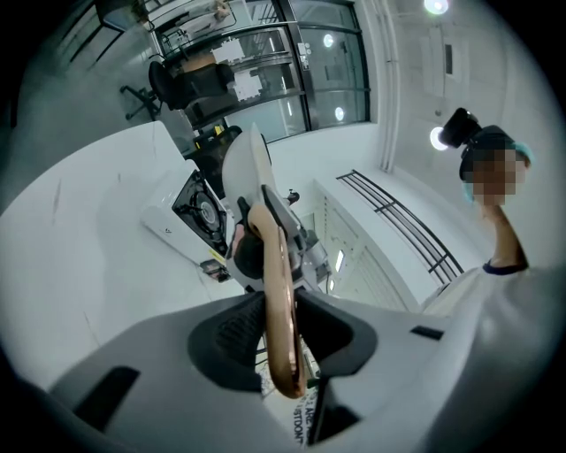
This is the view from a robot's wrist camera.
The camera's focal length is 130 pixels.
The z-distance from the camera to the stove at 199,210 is 0.3 m.
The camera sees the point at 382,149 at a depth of 3.2 m.
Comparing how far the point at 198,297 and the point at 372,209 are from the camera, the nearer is the point at 198,297.
